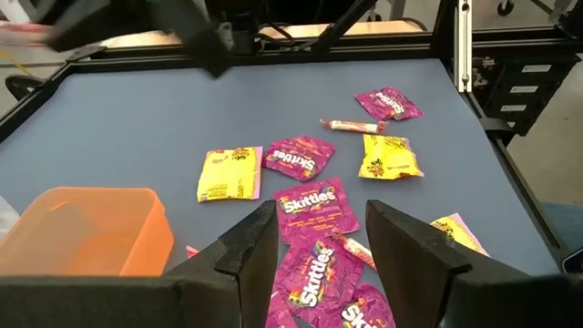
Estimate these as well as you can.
1. Give the distance from the end effector fingertips to the yellow packet at x=230, y=180.
It's 0.261 meters.
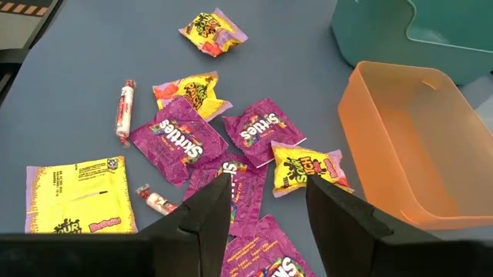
2. Give the distance from the end effector fingertips to the orange bin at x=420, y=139.
It's 0.305 meters.
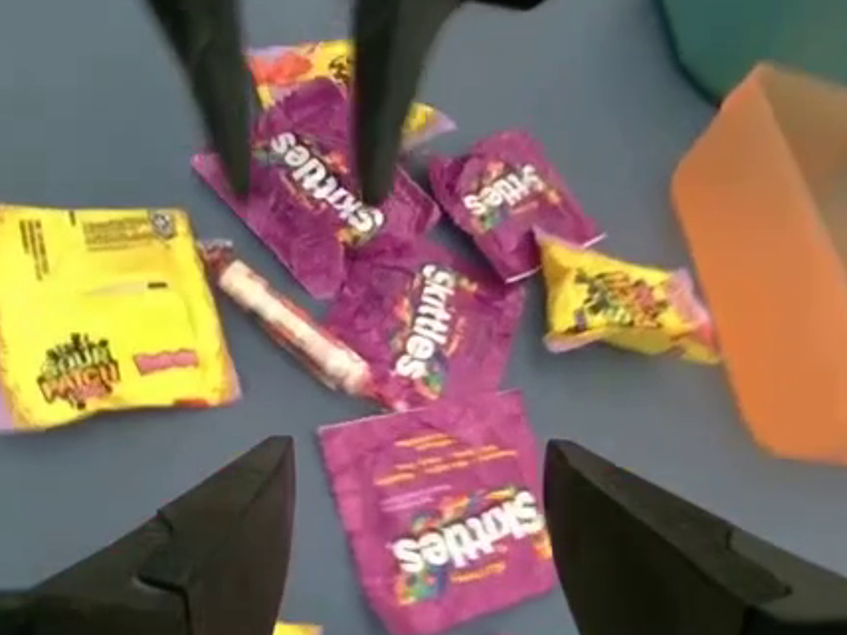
3. Give the distance from the end effector fingertips to the yellow packet at x=99, y=339.
It's 0.134 meters.
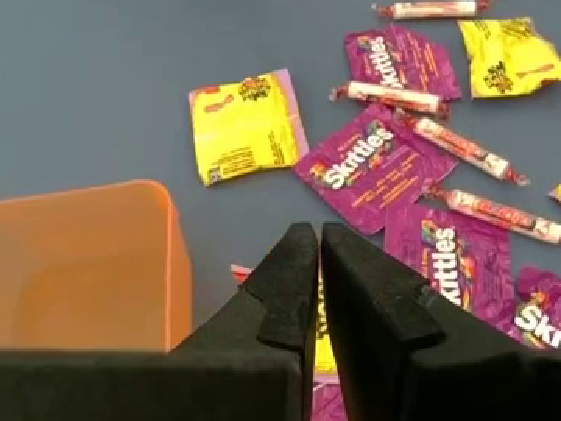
4. Give the distance from the end effector fingertips to the candy stick at x=502, y=215.
It's 0.227 meters.
